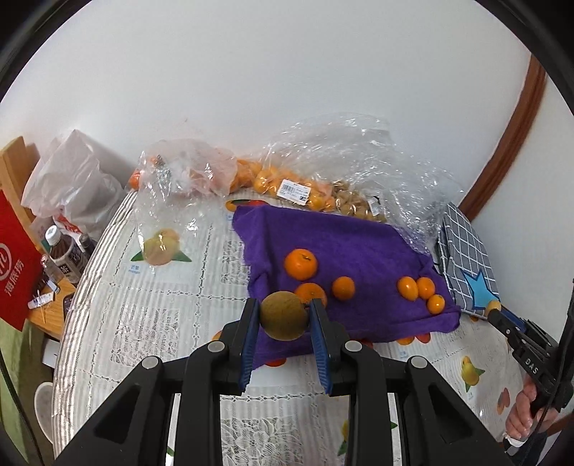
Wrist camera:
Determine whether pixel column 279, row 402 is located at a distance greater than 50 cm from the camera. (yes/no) no
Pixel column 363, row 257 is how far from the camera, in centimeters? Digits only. 36.0
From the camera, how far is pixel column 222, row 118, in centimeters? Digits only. 37.7
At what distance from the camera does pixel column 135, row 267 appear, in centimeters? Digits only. 24.4
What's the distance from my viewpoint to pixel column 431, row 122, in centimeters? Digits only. 38.4
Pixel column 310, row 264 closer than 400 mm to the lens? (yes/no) yes
